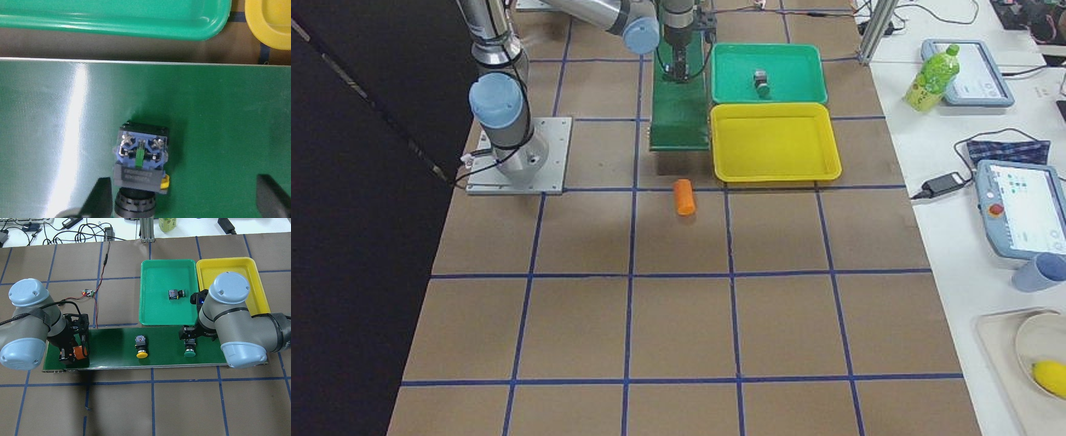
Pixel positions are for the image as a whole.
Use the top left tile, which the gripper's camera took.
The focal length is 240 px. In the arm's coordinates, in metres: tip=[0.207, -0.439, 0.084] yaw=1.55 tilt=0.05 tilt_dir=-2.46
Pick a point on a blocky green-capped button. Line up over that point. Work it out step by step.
Blocky green-capped button: pixel (140, 161)
Spot straight below the gripper: (181, 169)
Error right in the picture ~ -0.026 m
Error up in the picture ~ 0.016 m
Picture right, in the arm's axes = (cos(yaw), sin(yaw)) = (cos(1.55), sin(1.55)) = (0.021, 1.000)
Picture up, in the arm's axes = (-sin(yaw), cos(yaw)) = (-1.000, 0.021)
Move = error right * picture right + error up * picture up = -0.026 * (0.021, 1.000) + 0.016 * (-1.000, 0.021) = (-0.017, -0.026) m
Target = tip + move = (0.207, -0.439) + (-0.017, -0.026) = (0.190, -0.465) m
Distance to move = sqrt((-0.017)**2 + (-0.026)**2) = 0.031 m
Lined up already (within 0.02 m)? 0.031 >= 0.02, so no
